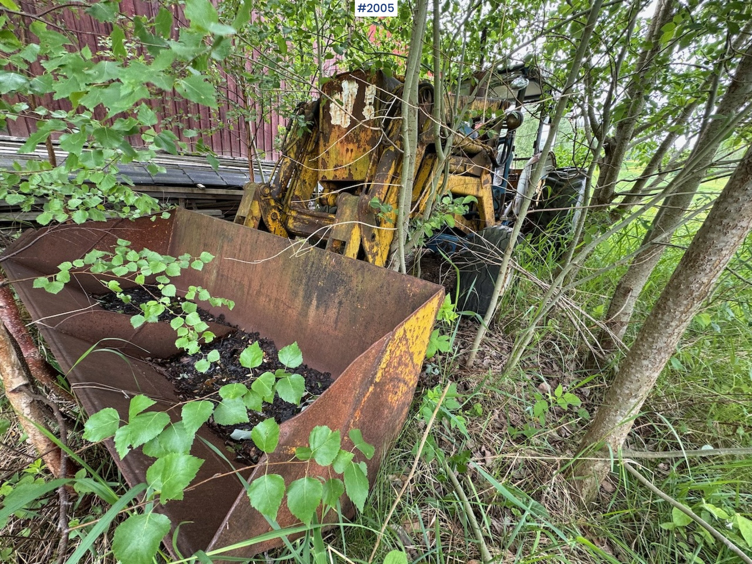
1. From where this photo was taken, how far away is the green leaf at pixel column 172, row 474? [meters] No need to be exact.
In this image, the depth of the green leaf at pixel column 172, row 474 is roughly 0.38 meters.
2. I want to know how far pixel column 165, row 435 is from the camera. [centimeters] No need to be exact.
In camera coordinates, pixel column 165, row 435 has a depth of 41 centimeters.
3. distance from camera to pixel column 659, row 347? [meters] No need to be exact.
Pixel column 659, row 347 sits 0.56 meters from the camera.
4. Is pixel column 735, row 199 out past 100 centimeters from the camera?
no
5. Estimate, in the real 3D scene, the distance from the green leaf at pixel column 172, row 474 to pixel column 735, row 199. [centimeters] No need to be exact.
The segment joining the green leaf at pixel column 172, row 474 and pixel column 735, row 199 has a length of 70 centimeters.
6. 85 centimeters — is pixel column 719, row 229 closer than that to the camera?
yes
